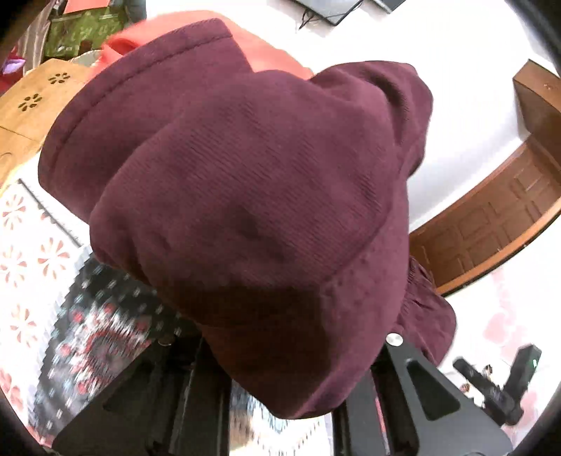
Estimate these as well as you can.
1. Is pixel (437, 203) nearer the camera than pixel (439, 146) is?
no
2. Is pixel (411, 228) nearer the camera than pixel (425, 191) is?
no
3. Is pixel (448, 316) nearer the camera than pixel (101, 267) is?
no
